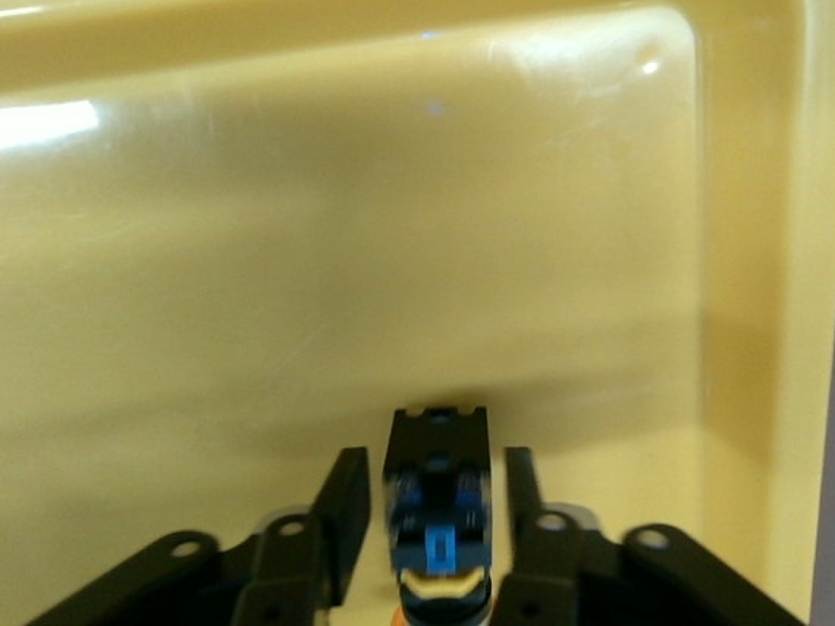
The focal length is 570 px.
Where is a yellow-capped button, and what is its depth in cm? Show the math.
Location: (436, 487)
Endpoints: (386, 516), (490, 516)
Span in pixels = 490 − 386 = 104 px
Physical span ≈ 2.8 cm
Depth = focal length × physical span ÷ span in pixels = 570 × 2.8 ÷ 104 = 15.3 cm
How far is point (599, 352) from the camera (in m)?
0.176
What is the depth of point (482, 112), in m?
0.153
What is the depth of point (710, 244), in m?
0.160
